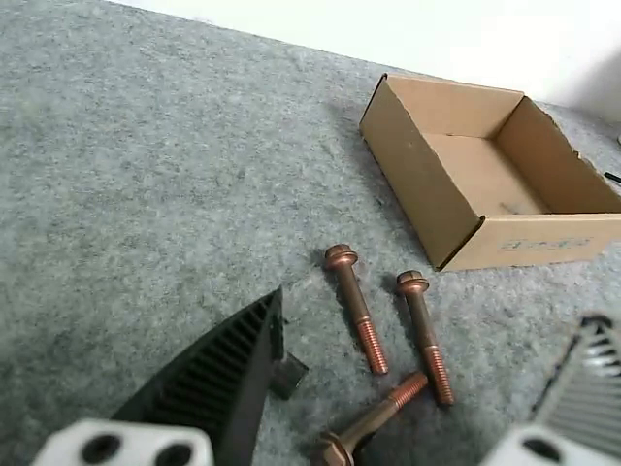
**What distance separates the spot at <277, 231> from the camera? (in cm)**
26.0 centimetres.

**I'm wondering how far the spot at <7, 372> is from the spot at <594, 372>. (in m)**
0.195 metres.

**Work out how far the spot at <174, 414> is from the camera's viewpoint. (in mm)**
84 millimetres.

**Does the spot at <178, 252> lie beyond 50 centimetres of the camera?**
No.

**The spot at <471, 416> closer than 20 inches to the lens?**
Yes.

